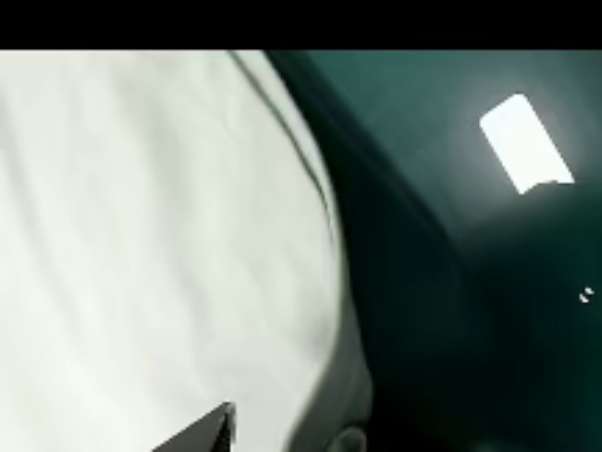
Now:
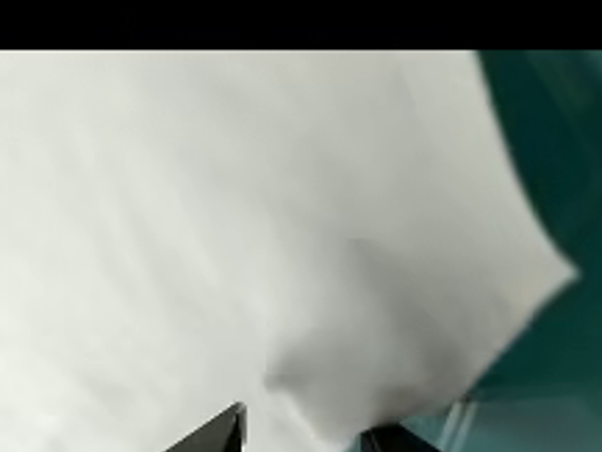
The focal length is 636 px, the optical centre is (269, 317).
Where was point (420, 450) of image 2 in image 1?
on the gripper
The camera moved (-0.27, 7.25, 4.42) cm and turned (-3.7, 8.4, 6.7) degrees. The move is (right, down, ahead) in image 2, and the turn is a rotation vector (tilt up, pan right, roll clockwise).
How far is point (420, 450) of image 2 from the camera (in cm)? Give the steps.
Match in image 1: it moves with the camera, so can't triangulate
Estimated depth ≈ 15.5 cm
